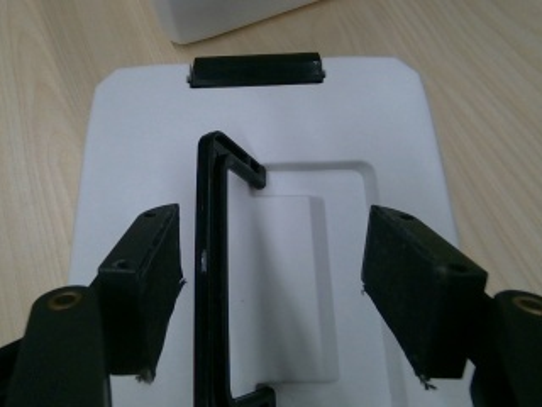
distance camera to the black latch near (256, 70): 191 mm
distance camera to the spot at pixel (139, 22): 234 mm
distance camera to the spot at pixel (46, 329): 58 mm
